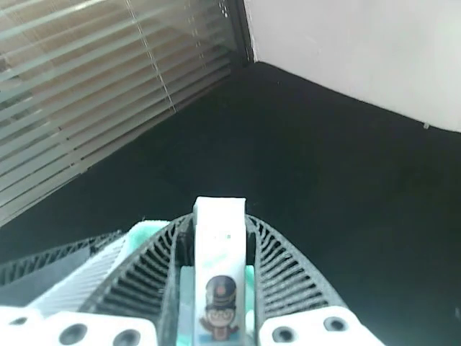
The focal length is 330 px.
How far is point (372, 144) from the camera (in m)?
0.465
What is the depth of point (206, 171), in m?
0.518
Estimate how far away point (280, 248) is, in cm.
10.9
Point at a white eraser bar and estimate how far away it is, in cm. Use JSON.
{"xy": [218, 216], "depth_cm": 11.8}
